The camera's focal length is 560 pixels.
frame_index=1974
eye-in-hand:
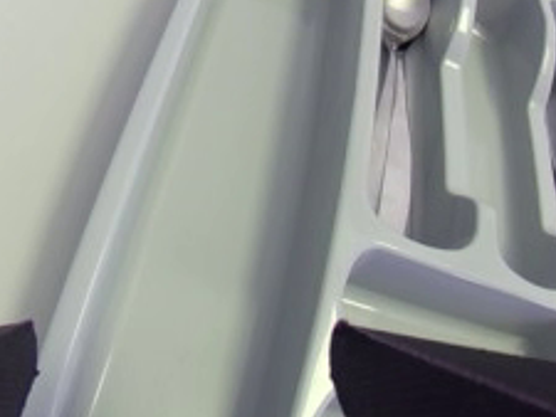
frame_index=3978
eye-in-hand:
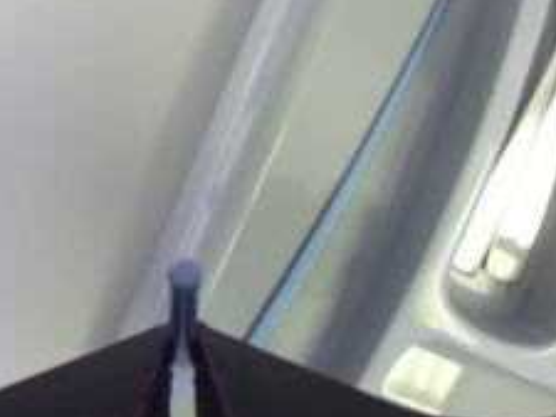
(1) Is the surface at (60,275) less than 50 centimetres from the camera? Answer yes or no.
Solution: Yes.
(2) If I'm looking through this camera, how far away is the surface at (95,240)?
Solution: Approximately 23.2 centimetres.
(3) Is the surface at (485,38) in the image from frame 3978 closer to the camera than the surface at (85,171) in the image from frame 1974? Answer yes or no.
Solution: Yes.
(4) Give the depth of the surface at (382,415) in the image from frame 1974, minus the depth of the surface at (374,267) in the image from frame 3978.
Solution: -12.3 centimetres.
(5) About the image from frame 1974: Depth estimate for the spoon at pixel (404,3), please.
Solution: Approximately 33.0 centimetres.
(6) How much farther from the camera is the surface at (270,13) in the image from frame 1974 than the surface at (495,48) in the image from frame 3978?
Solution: 13.3 centimetres.
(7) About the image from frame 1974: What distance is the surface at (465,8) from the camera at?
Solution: Approximately 30.7 centimetres.
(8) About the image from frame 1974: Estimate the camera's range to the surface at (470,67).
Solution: Approximately 35.4 centimetres.
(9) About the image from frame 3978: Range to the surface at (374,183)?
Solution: Approximately 22.8 centimetres.
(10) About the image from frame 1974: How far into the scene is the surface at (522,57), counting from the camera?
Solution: Approximately 33.9 centimetres.
